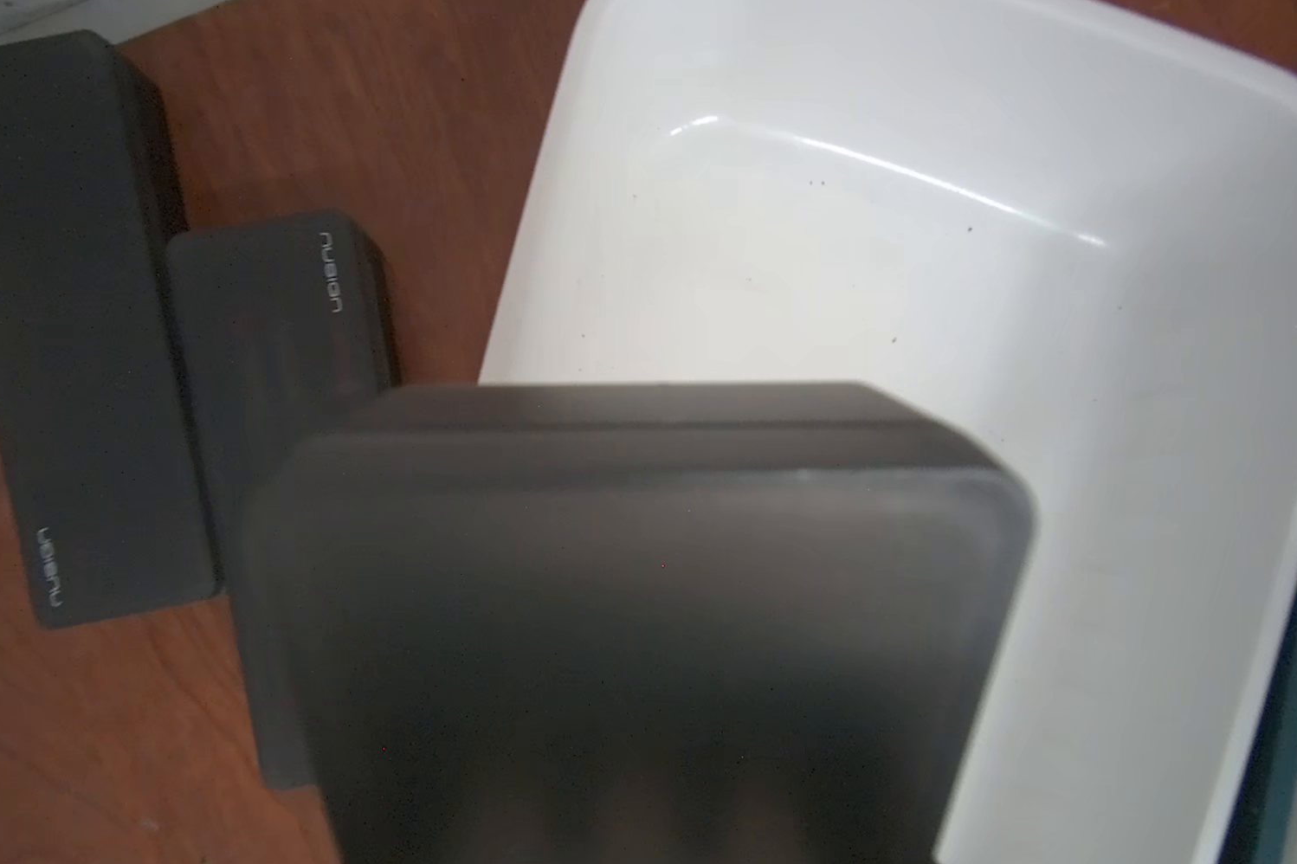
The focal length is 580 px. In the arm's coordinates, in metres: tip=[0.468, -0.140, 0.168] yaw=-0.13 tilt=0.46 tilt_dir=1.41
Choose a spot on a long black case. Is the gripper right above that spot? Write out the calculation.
Long black case: at (67, 319)
Going straight down, the gripper lands at: (637, 618)
Error right in the image: about -0.210 m
Error up in the image: about 0.112 m
Image right, in the arm's axes = (cos(yaw), sin(yaw)) = (cos(-0.13), sin(-0.13)) = (0.992, -0.130)
Image up, in the arm's axes = (-sin(yaw), cos(yaw)) = (0.130, 0.992)
Move = error right * image right + error up * image up = -0.210 * (0.992, -0.130) + 0.112 * (0.130, 0.992) = (-0.194, 0.138) m
Goal = tip + move = (0.468, -0.140) + (-0.194, 0.138) = (0.274, -0.002) m
Distance to move = sqrt((-0.194)^2 + 0.138^2) = 0.238 m
Lined up (within 0.02 m)? 0.238 >= 0.02, so no
